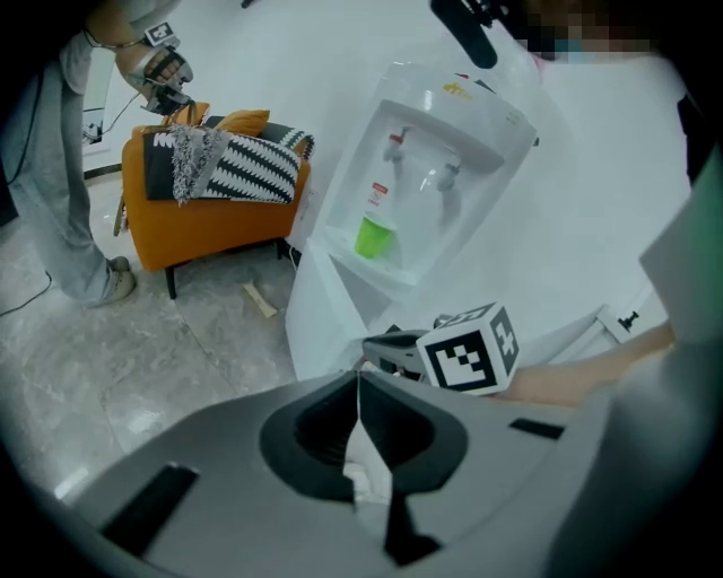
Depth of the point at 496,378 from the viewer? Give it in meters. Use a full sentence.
The depth of the point at 496,378 is 0.105 meters.

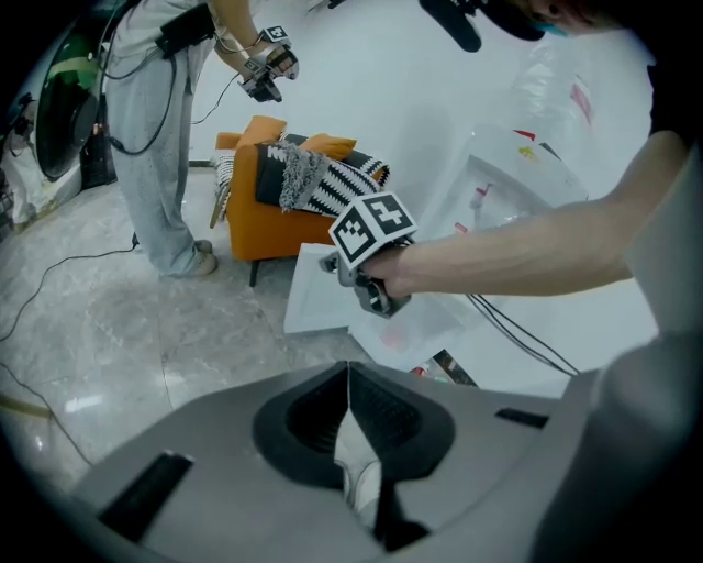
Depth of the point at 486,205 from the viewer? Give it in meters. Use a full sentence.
The depth of the point at 486,205 is 0.312 meters.

